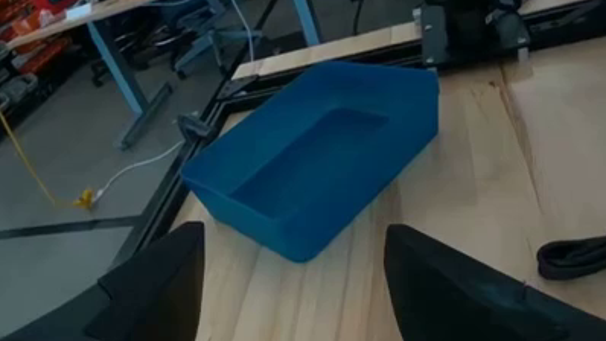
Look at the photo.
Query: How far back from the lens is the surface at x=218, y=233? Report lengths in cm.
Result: approximately 55.1 cm
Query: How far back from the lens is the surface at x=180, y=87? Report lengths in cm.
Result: approximately 359.0 cm
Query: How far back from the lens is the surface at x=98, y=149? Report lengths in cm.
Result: approximately 321.7 cm
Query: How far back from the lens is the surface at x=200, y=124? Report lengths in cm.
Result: approximately 73.2 cm
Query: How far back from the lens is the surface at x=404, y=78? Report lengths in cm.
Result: approximately 56.8 cm
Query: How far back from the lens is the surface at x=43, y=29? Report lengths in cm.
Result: approximately 254.7 cm
